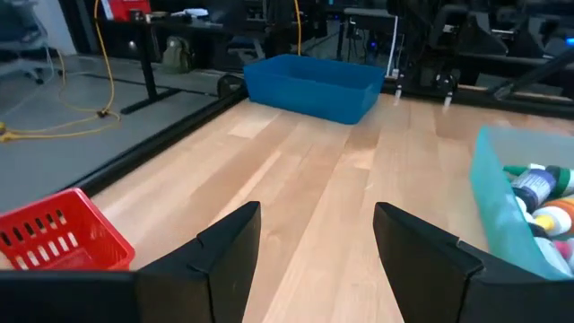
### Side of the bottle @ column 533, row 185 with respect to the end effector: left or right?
Right.

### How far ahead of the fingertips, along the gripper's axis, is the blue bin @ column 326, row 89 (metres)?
Roughly 0.432 m.

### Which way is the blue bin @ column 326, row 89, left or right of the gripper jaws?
Right.

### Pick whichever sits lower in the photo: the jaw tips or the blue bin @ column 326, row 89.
The jaw tips.

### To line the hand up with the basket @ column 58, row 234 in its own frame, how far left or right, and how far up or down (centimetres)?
Left: 19.7 cm, then down: 7.7 cm.

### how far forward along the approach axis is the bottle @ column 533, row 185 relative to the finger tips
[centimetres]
Roughly 20.2 cm.

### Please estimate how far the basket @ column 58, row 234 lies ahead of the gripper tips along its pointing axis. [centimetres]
Roughly 10.1 cm.

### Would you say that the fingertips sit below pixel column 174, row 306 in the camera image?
No.

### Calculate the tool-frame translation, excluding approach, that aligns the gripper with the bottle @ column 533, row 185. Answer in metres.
Right: 0.265 m, then down: 0.078 m.

